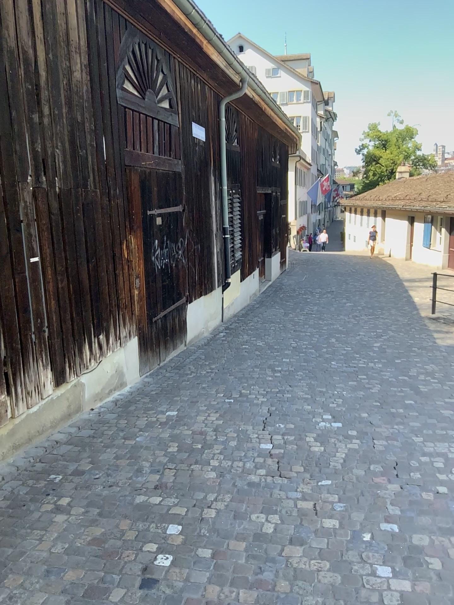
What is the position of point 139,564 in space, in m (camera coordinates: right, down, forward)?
(-0.44, 1.33, 2.54)

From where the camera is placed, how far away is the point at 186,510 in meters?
3.06

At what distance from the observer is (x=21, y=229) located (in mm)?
3836

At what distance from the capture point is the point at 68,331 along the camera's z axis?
4.55 metres

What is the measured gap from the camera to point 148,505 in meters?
3.11

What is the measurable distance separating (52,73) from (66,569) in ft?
12.4

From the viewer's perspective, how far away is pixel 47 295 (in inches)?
165

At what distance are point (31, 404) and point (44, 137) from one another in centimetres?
217

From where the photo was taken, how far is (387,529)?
2.81 meters

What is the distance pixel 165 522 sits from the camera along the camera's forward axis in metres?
2.93

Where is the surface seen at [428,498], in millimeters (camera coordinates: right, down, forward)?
(1252, 1239, 3160)

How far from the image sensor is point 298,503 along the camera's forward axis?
10.2ft

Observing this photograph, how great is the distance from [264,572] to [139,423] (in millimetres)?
2357

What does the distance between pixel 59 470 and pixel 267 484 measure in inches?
58.8

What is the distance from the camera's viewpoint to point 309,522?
2.90 m

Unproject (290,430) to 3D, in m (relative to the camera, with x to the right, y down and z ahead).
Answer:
(0.55, 1.12, 4.38)
